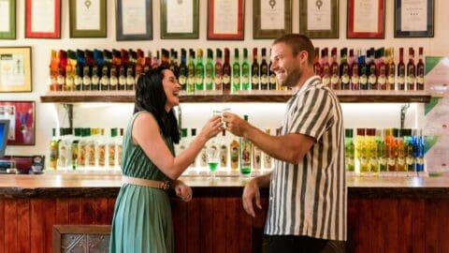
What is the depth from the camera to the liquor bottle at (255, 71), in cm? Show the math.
Edge pixels: (255, 47), (255, 89)
Physical span parallel to the image plane: about 32.2 cm
Span in pixels = 89 - 47 = 42 px
Focal length: about 450 px
Depth = focal length * physical span / span in pixels = 450 * 32.2 / 42 = 345.0 cm
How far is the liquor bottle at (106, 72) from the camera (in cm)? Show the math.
Edge pixels: (107, 50), (104, 90)
Physical span parallel to the image plane: about 31.0 cm
Span in pixels = sqrt((107 - 104)^2 + (90 - 50)^2) = 40 px
Depth = focal length * physical span / span in pixels = 450 * 31.0 / 40 = 348.8 cm
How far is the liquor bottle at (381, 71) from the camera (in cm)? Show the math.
Edge pixels: (380, 47), (382, 89)
Physical span parallel to the image plane: about 31.7 cm
Span in pixels = sqrt((382 - 380)^2 + (89 - 47)^2) = 42 px
Depth = focal length * physical span / span in pixels = 450 * 31.7 / 42 = 339.6 cm
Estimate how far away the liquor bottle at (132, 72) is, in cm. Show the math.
Edge pixels: (132, 49), (130, 90)
Physical span parallel to the image plane: about 31.2 cm
Span in pixels = sqrt((132 - 130)^2 + (90 - 49)^2) = 41 px
Depth = focal length * physical span / span in pixels = 450 * 31.2 / 41 = 342.4 cm
